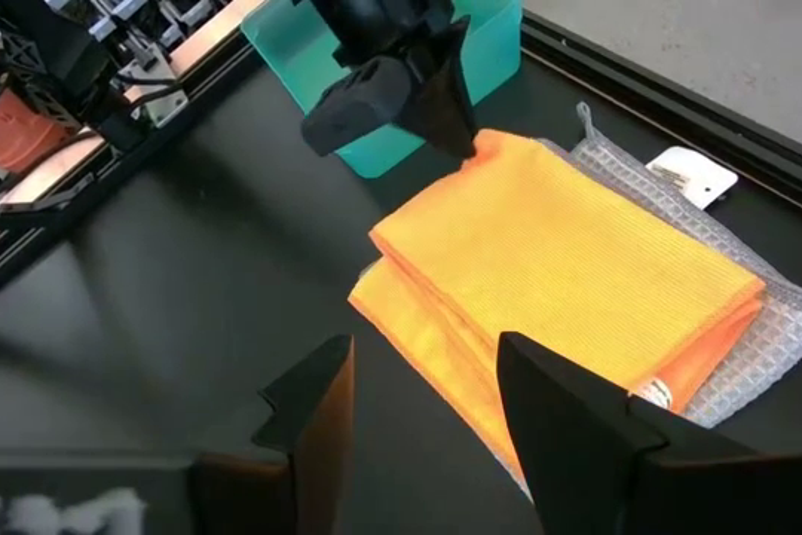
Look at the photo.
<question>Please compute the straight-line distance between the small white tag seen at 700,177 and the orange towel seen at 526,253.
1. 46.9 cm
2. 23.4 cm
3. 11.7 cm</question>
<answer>3. 11.7 cm</answer>
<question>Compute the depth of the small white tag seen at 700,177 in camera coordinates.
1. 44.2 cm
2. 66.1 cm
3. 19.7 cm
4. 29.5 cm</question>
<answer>4. 29.5 cm</answer>
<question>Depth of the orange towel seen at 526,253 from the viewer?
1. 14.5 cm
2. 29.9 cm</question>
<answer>2. 29.9 cm</answer>
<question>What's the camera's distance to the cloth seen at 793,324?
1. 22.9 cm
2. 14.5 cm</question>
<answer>1. 22.9 cm</answer>
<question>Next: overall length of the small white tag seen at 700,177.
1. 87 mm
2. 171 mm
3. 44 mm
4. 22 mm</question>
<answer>3. 44 mm</answer>
